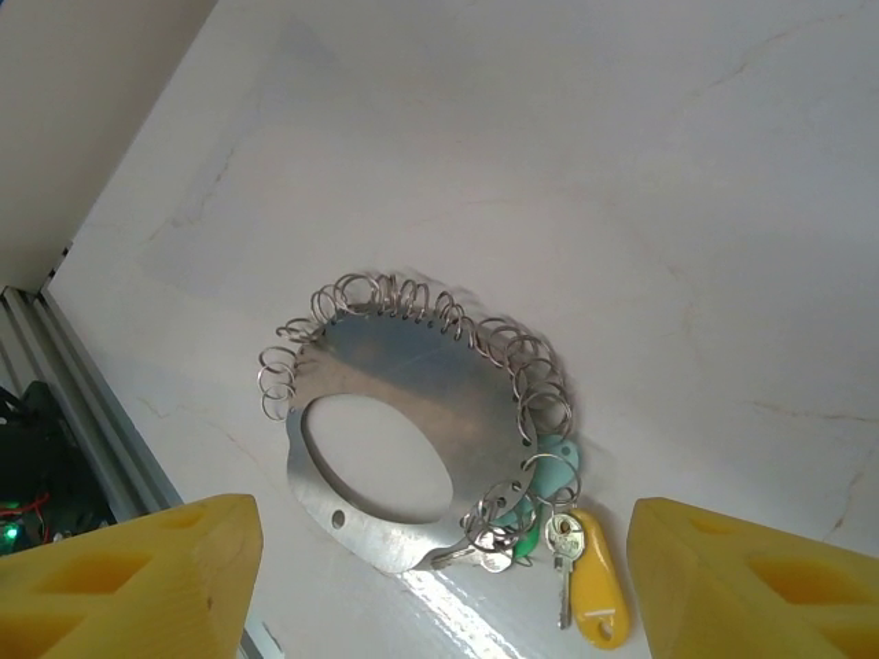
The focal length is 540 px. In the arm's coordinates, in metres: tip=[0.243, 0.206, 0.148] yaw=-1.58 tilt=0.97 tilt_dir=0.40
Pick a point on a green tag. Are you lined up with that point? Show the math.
Green tag: pixel (551, 471)
Spot straight below the gripper: (627, 538)
Offset right in the image ≈ -0.025 m
Offset up in the image ≈ 0.026 m
Image right, in the arm's axes = (cos(yaw), sin(yaw)) = (cos(-1.58), sin(-1.58)) = (-0.009, -1.000)
Image up, in the arm's axes = (-sin(yaw), cos(yaw)) = (1.000, -0.009)
Move = offset right × image right + offset up × image up = -0.025 × (-0.009, -1.000) + 0.026 × (1.000, -0.009) = (0.026, 0.025) m
Target = tip + move = (0.243, 0.206) + (0.026, 0.025) = (0.269, 0.231) m
Distance to move = √(0.026² + 0.025²) = 0.036 m
Lined up (within 0.02 m)? 0.036 ≥ 0.02, so no
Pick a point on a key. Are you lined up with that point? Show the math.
Key: pixel (561, 542)
Spot straight below the gripper: (627, 538)
Offset right in the image ≈ -0.024 m
Offset up in the image ≈ -0.001 m
Image right, in the arm's axes = (cos(yaw), sin(yaw)) = (cos(-1.58), sin(-1.58)) = (-0.009, -1.000)
Image up, in the arm's axes = (-sin(yaw), cos(yaw)) = (1.000, -0.009)
Move = offset right × image right + offset up × image up = -0.024 × (-0.009, -1.000) + (-0.001) × (1.000, -0.009) = (-0.001, 0.024) m
Target = tip + move = (0.243, 0.206) + (-0.001, 0.024) = (0.242, 0.230) m
Distance to move = √((-0.001)² + 0.024²) = 0.024 m
Lined up (within 0.02 m)? 0.024 ≥ 0.02, so no
